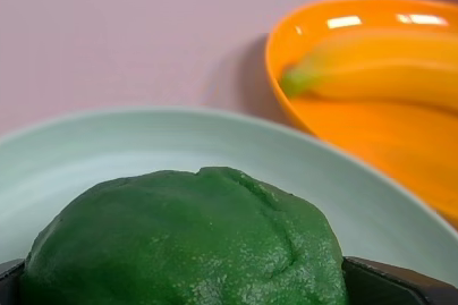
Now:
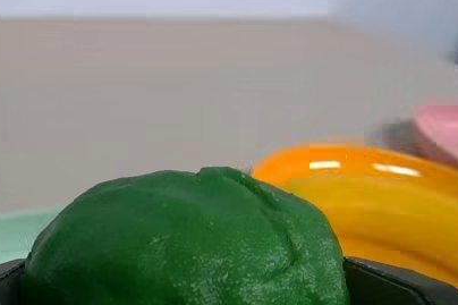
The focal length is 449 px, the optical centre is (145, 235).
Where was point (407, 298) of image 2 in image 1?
on the gripper
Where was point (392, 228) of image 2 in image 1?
[425, 85]
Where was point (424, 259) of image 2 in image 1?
out of view
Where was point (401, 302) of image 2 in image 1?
on the gripper
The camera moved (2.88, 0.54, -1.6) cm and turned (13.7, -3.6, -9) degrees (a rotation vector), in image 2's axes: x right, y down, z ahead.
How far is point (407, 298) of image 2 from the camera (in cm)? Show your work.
In image 1: it moves with the camera, so can't triangulate
Depth by eye: about 7.5 cm
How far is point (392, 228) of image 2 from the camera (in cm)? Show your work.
In image 1: (425, 85)
Lens distortion: too large to triangulate
Depth by eye: about 24.0 cm
